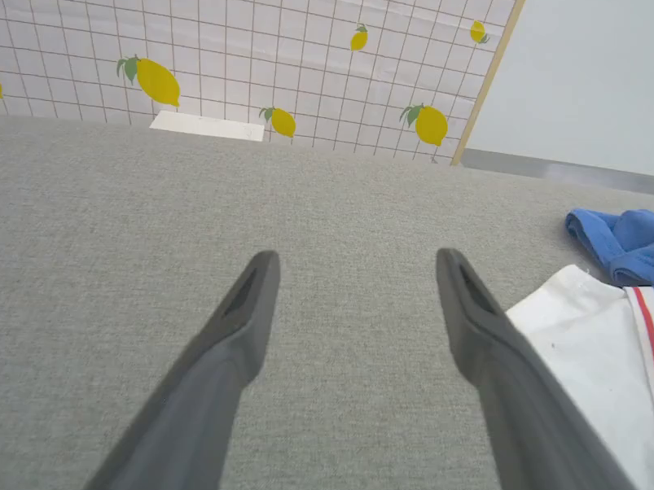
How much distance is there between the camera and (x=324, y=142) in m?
0.88

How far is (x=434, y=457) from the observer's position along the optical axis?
0.566 ft

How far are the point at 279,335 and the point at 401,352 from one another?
6.5cm

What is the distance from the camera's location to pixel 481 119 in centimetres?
105.4

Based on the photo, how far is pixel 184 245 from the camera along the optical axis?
241 millimetres

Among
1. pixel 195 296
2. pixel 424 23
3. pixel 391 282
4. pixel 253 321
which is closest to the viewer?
pixel 253 321

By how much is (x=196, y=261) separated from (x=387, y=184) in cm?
18.3

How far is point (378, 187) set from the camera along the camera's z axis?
1.116 ft

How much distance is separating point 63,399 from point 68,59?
2.633 ft

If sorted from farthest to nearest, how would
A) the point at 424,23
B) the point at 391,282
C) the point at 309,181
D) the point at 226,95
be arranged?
the point at 226,95 > the point at 424,23 > the point at 309,181 > the point at 391,282

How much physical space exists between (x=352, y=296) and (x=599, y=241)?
0.679 ft

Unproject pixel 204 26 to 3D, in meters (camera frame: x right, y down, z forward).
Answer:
(-0.223, -0.402, 0.713)

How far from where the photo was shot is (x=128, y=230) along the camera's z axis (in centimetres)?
24.4

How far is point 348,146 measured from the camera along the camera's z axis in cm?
89.3

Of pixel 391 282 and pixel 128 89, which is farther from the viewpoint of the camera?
pixel 128 89

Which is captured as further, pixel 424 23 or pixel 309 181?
pixel 424 23

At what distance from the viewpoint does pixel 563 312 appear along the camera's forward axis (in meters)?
0.24

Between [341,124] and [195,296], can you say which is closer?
[195,296]

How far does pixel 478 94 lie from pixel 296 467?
855 mm

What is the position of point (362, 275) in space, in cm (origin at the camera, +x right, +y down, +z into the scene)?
(2.2, 1.9, 24.6)

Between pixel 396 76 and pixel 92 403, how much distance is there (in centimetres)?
78.9

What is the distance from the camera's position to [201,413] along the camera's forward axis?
0.07 meters

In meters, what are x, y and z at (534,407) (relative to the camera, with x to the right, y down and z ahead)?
(0.033, 0.026, 0.061)
